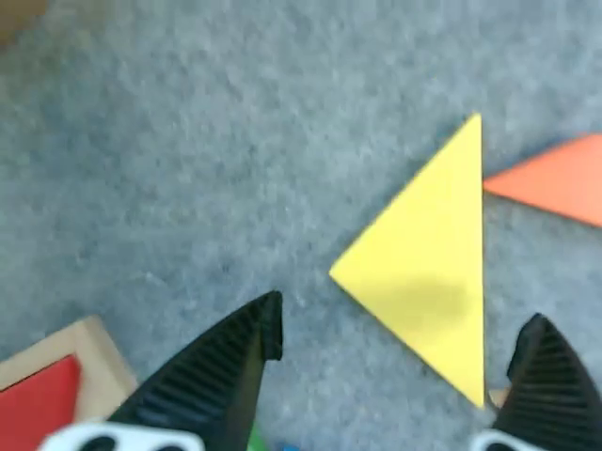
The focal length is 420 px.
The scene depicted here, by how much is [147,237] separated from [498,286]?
0.129 m

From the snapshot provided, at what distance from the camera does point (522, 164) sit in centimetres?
12.9

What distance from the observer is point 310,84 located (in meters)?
0.145

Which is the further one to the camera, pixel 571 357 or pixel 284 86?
pixel 284 86

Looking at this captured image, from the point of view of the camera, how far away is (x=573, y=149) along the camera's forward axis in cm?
12.5

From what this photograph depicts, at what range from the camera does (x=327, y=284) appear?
154mm

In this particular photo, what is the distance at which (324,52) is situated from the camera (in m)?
0.143

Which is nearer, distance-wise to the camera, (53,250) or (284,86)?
(284,86)

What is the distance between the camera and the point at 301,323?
15.8 centimetres

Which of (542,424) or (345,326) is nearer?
(542,424)

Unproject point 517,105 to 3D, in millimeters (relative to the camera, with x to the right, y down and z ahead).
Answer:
(65, -38, 134)

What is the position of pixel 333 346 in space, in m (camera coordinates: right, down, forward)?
(0.008, 0.045, 0.157)

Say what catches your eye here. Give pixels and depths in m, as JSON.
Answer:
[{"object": "red triangle", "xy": [34, 407], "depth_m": 0.174}, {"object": "yellow triangle", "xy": [424, 273], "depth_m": 0.139}]

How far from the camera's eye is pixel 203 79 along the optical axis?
0.152 m

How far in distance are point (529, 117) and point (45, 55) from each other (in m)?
0.175

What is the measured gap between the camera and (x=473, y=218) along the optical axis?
0.133 m

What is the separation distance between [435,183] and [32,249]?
0.526ft
